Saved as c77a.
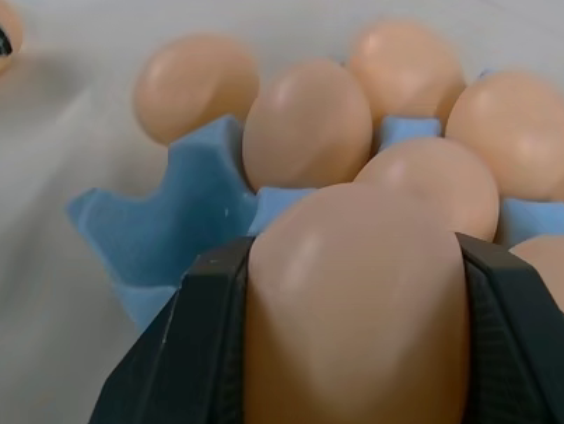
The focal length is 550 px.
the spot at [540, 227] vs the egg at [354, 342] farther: the spot at [540, 227]
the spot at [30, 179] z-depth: 9 inches
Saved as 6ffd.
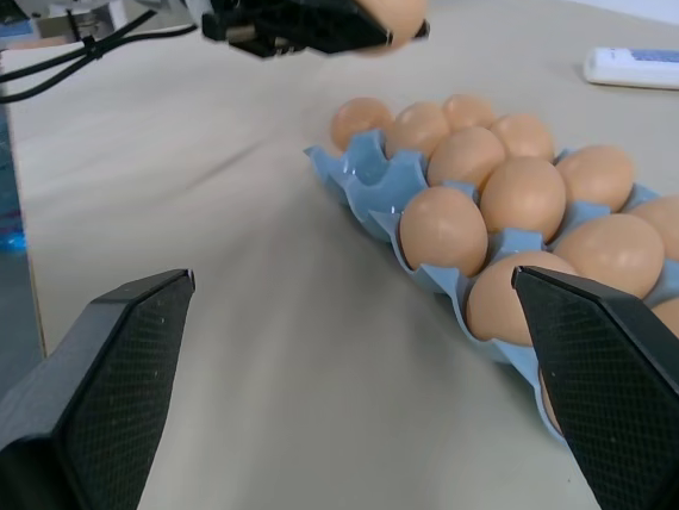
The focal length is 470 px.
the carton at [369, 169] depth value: 13 inches
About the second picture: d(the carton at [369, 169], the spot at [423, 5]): 5 inches
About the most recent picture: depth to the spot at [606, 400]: 3 inches
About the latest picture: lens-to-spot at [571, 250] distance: 9 inches
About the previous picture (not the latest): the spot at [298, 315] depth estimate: 3 inches
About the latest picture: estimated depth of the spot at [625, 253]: 8 inches
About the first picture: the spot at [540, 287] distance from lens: 3 inches
